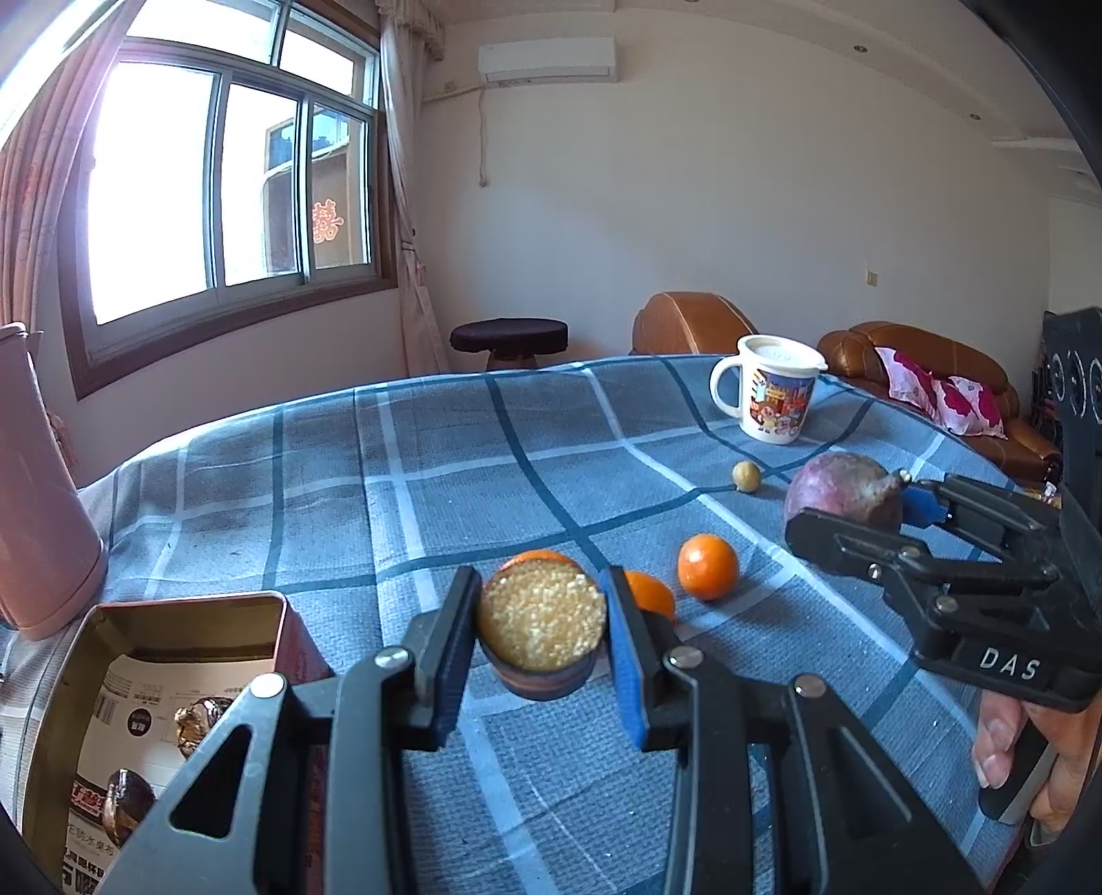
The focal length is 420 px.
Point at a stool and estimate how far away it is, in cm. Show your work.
Pixel: (510, 338)
Edge pixels: (452, 347), (568, 339)
Apparent span = √((568 − 452)² + (347 − 339)²) = 116 px
Physical span ≈ 57.8 cm
Distance = focal length × physical span ÷ apparent span = 420 × 57.8 ÷ 116 = 209.3 cm
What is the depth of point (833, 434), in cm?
38.9
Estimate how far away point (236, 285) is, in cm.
106.1
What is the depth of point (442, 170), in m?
2.010
